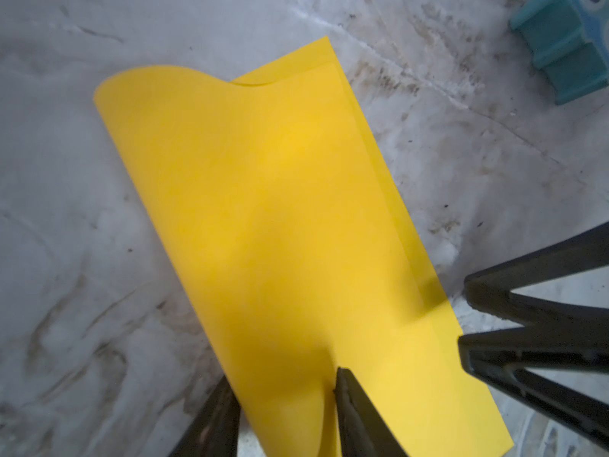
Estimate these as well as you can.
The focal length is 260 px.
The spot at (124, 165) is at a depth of 8.5 cm.
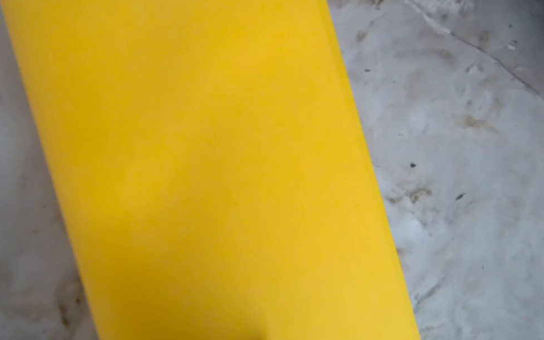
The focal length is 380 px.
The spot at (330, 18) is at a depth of 11.7 cm.
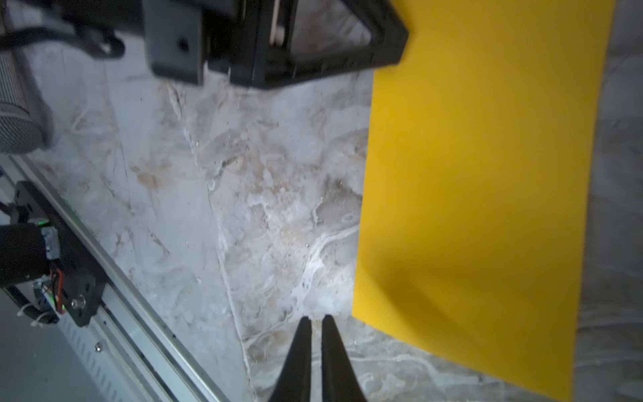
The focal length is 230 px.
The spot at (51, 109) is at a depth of 27.4 cm.
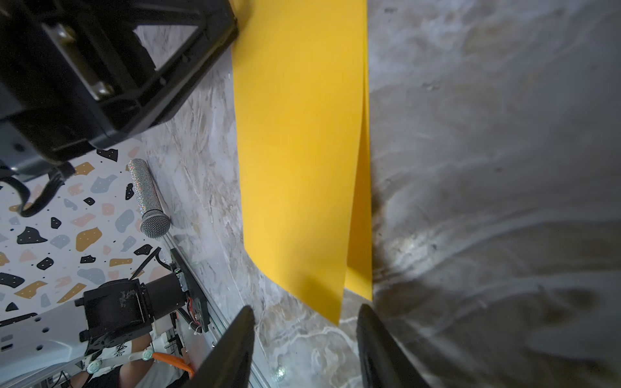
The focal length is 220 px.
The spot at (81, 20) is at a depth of 9.2 cm.
